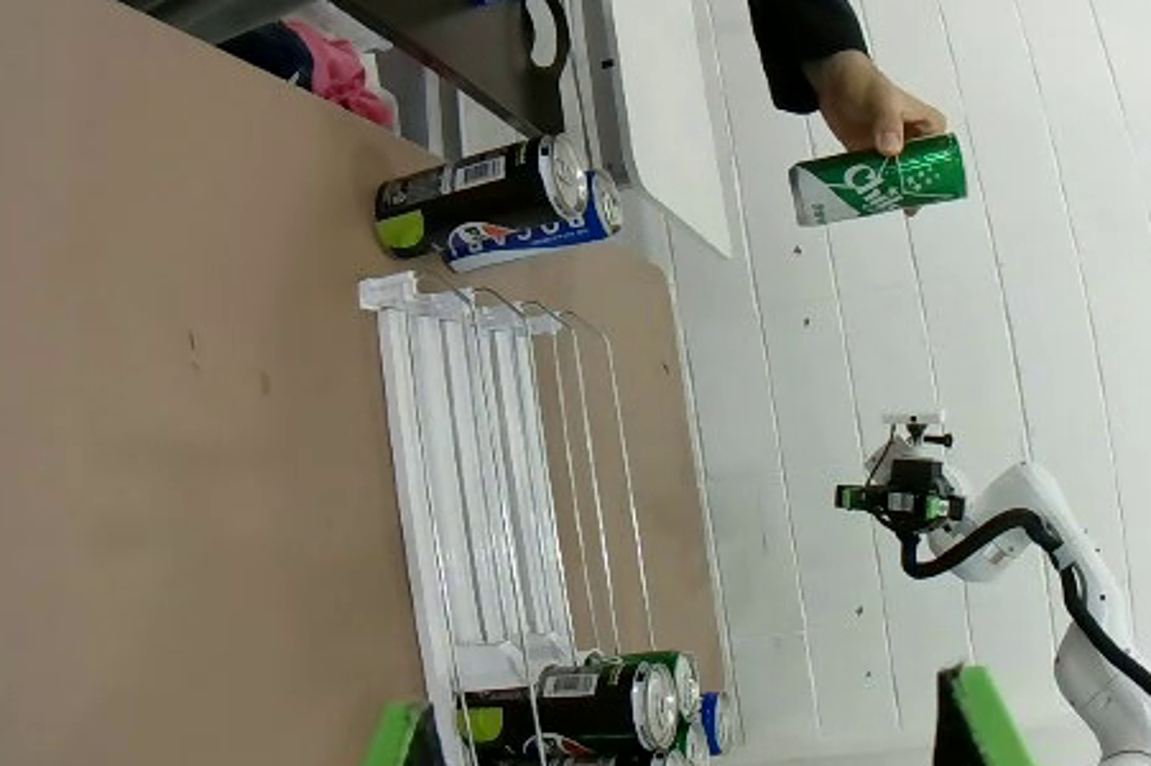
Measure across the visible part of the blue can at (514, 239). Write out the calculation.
Real size ≈ 13.3 cm
Endpoints: (449, 266), (617, 197)
Apparent size = √((617 − 449)² + (266 − 197)²) = 182 px
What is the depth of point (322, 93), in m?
1.647
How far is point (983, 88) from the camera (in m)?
2.079
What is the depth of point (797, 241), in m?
2.168
